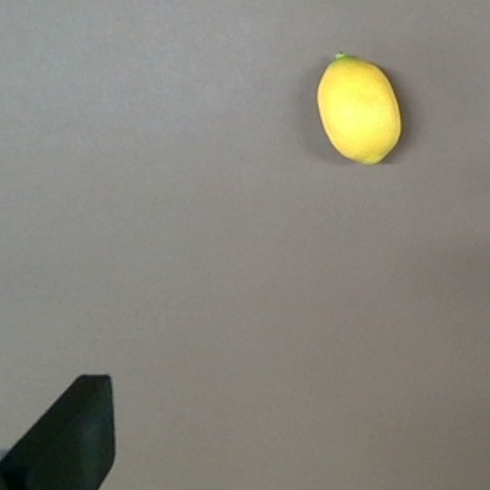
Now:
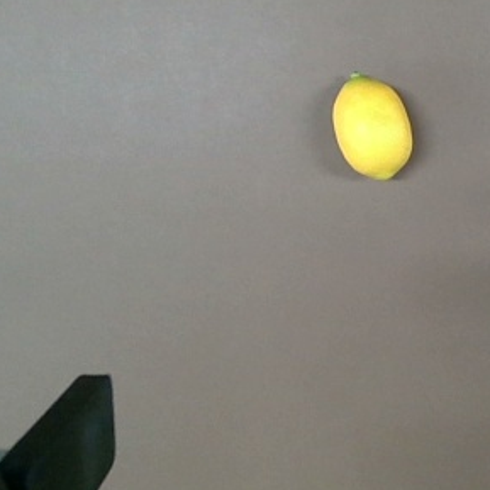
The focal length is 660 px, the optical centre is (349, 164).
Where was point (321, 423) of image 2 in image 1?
[314, 414]
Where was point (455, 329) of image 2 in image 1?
[450, 317]
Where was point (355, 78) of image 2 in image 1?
[340, 59]
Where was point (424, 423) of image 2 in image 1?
[420, 412]
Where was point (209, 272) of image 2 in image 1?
[195, 262]
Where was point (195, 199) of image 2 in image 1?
[179, 188]
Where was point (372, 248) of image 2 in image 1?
[362, 235]
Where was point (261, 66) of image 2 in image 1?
[243, 49]
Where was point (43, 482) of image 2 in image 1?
on the gripper
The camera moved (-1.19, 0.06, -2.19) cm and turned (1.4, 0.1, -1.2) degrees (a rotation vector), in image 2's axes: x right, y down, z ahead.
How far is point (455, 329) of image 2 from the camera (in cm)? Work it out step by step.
In image 1: (450, 317)
Lens distortion: small
With the camera's turn undone = (450, 317) rotated by (-1.4, -0.1, 1.2) degrees = (446, 336)
Parallax in x = 446 - 455 = -9 px, too small to triangulate
Depth by eye ≈ 60.2 cm
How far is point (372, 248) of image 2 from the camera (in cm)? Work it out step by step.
In image 1: (362, 235)
Lens distortion: small
With the camera's turn undone = (362, 235) rotated by (-1.4, -0.1, 1.2) degrees = (359, 252)
Parallax in x = 359 - 372 = -13 px
Pixels from centre = 359 - 349 = 10 px
Depth = (focal length · move right - pixels from centre · move ahead) / parallax = (660 · (-1.19) - 10 · (-2.19)) / (-13) = (-785.4 - (-21.9)) / (-13) = -763.5 / (-13) = 58.7 cm
